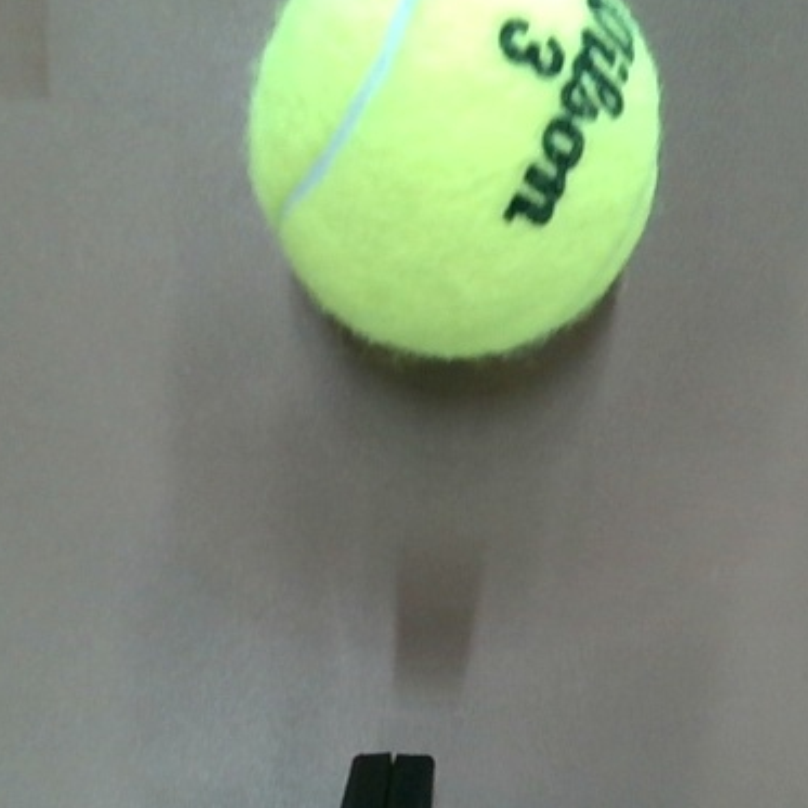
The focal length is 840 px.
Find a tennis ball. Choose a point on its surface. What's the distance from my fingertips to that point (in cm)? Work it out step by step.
Where the fingertips would meet: pixel (393, 805), depth ≈ 16.4 cm
Tennis ball: pixel (455, 120), depth ≈ 11.3 cm
Ahead = object depth - fingertip depth = 11.3 - 16.4 = -5.1 cm
Right of the fingertips ≈ 1.2 cm
Down from the fingertips ≈ -11.2 cm
Straight-line distance = sqrt(ahead^2 + right^2 + down^2) = sqrt((-5.1)^2 + 1.2^2 + (-11.2)^2) = 12.4 cm
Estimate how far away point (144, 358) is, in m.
0.174
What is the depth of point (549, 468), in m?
0.181
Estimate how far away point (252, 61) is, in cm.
16.7
